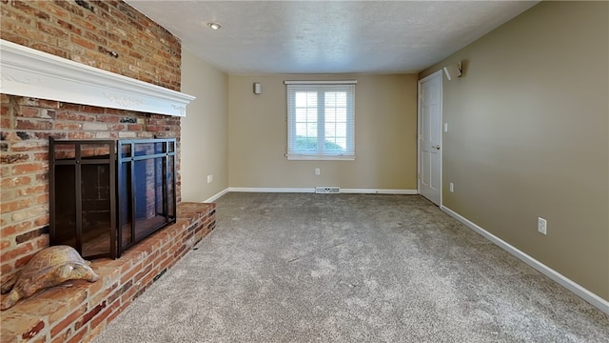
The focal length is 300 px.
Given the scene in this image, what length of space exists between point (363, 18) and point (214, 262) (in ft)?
8.38

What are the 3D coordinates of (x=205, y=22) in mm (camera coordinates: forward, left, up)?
(2861, 958, 1435)

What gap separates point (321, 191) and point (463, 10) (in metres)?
3.59

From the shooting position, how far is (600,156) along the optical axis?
1.87 m

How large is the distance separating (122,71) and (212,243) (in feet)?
5.55

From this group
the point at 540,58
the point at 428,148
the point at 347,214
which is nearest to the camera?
the point at 540,58

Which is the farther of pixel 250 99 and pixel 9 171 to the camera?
pixel 250 99

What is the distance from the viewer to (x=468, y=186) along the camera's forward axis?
3.53m

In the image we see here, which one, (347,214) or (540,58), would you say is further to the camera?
(347,214)

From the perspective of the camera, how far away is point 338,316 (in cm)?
175

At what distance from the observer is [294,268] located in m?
2.40

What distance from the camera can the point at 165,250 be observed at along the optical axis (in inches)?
89.9

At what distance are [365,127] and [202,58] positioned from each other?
9.72 feet

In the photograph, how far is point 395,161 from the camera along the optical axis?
5.46 meters

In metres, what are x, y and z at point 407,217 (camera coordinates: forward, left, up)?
(3.86, -1.34, -0.60)

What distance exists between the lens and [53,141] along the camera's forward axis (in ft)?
5.66

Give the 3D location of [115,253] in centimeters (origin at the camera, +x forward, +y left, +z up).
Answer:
(189, 120, -52)

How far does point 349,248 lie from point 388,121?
3260mm

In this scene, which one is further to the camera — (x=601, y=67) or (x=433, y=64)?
(x=433, y=64)

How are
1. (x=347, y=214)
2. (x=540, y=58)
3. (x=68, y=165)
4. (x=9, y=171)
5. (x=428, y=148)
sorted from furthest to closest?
(x=428, y=148) → (x=347, y=214) → (x=540, y=58) → (x=68, y=165) → (x=9, y=171)

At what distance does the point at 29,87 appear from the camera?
147 centimetres

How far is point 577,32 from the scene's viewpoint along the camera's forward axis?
2.03 metres

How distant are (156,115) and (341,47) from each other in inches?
89.3
